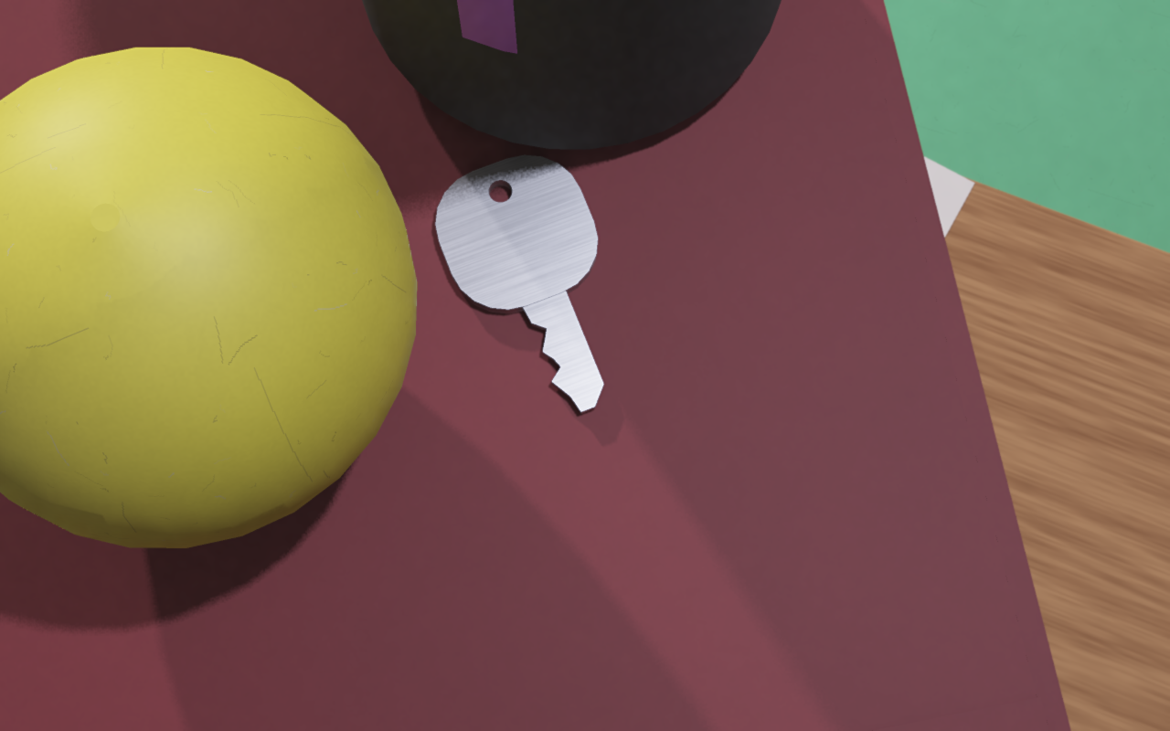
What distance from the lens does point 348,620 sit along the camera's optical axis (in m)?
0.297

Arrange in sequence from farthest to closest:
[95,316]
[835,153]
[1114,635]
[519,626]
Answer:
[1114,635], [835,153], [519,626], [95,316]

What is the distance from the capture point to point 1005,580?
29.9 cm

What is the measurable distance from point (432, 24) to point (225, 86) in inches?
1.51

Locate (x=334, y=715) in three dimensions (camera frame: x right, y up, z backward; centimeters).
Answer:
(-4.0, -5.5, -29.3)

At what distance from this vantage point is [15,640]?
11.65 inches

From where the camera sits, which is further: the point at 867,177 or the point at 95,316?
the point at 867,177

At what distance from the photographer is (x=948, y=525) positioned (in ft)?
0.987

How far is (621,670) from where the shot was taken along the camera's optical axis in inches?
11.61

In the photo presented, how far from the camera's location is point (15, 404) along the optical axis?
241 mm

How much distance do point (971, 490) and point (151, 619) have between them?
0.134 m

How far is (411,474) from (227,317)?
7.0cm

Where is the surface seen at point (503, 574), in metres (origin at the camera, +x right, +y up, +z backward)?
(-0.013, -0.034, -0.299)

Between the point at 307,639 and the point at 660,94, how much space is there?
4.07 inches

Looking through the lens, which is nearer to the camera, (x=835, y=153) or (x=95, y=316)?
(x=95, y=316)

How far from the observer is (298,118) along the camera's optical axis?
256 millimetres

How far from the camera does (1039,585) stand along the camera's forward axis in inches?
34.61
